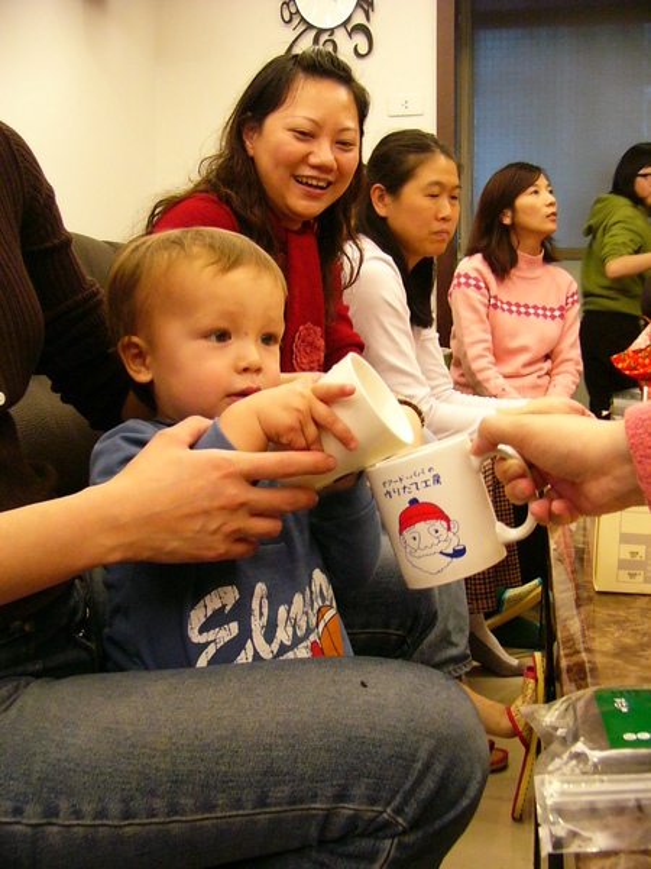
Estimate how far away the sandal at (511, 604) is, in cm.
218.0
